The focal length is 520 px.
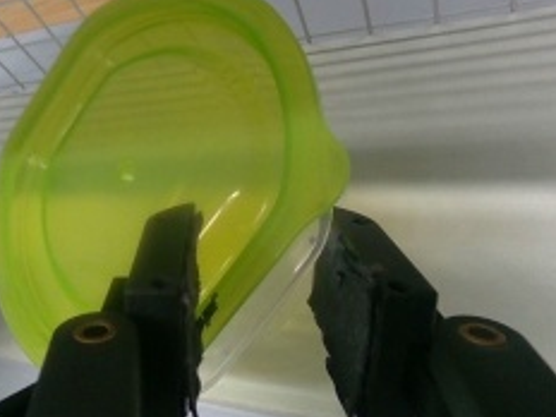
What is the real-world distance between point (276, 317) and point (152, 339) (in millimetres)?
100

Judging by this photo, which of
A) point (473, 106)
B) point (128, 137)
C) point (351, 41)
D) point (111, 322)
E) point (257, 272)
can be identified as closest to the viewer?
point (111, 322)

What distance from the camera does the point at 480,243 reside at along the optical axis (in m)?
0.162

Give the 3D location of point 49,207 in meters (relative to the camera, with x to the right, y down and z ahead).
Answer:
(-0.068, 0.000, 0.147)

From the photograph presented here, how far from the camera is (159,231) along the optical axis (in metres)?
0.092

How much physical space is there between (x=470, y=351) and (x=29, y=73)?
0.993 feet

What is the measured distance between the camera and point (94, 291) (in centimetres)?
13.7

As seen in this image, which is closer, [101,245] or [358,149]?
[101,245]

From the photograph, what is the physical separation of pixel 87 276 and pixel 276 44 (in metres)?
0.080

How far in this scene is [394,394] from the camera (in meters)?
0.080

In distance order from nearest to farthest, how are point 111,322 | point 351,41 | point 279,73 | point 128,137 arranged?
point 111,322, point 279,73, point 128,137, point 351,41

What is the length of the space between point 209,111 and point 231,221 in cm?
3.8

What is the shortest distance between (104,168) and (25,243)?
3.2 centimetres

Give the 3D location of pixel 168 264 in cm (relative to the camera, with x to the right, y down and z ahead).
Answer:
(-1.7, 0.9, 8.0)

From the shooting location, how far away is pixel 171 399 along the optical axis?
0.075 meters

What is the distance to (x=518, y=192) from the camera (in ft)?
0.550

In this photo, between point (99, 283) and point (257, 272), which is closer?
point (257, 272)

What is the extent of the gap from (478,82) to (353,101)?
4.3cm

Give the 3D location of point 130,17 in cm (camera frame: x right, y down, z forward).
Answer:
(-4.2, -5.4, 14.6)

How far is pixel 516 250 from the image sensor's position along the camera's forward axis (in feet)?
0.519

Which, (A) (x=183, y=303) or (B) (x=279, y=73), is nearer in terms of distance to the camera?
(A) (x=183, y=303)

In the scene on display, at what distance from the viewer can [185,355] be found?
7.4 centimetres

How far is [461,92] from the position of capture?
0.195m
